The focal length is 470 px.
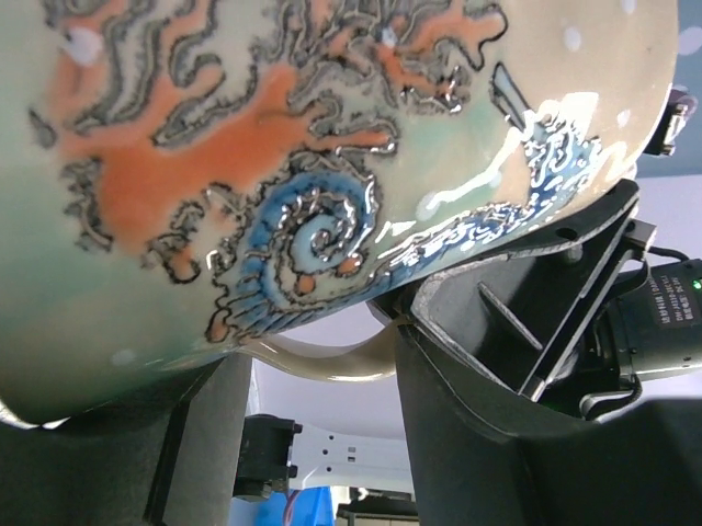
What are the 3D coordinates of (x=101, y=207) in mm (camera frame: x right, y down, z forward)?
(-33, -7, 60)

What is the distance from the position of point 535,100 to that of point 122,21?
2.72 inches

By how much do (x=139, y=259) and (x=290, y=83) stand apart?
0.106 feet

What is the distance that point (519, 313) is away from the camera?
0.618 feet

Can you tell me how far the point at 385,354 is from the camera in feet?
0.46

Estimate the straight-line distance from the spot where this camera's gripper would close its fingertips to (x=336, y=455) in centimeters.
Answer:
41.6

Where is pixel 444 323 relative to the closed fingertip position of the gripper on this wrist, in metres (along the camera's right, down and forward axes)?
(0.038, -0.001, 0.002)

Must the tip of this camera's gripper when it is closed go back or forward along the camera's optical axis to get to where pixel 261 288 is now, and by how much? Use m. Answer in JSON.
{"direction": "back", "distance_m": 0.070}

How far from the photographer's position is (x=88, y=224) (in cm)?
6.0

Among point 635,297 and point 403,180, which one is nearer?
point 403,180

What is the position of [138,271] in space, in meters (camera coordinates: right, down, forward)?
(-0.030, 0.001, 0.066)

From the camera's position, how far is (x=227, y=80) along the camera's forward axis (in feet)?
0.20

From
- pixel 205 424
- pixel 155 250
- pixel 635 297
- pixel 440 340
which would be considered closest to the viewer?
pixel 155 250

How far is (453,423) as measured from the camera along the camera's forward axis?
78mm

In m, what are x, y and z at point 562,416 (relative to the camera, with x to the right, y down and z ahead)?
(0.033, 0.024, 0.075)

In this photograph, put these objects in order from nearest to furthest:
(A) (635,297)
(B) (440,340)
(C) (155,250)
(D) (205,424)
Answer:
(C) (155,250) → (D) (205,424) → (B) (440,340) → (A) (635,297)

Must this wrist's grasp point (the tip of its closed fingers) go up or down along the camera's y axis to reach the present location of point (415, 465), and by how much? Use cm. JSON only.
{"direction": "down", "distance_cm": 2.7}

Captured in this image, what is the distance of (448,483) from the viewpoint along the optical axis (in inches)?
3.26

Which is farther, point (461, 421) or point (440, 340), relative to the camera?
point (440, 340)

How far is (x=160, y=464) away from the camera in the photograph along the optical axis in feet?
0.21

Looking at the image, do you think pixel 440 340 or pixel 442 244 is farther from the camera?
pixel 440 340

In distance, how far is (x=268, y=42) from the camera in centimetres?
6.2

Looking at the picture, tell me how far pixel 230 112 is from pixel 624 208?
175 millimetres

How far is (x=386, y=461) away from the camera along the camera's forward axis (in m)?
0.52

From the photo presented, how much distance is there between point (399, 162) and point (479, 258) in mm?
76

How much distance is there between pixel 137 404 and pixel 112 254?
31 millimetres

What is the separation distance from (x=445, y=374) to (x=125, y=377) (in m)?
0.06
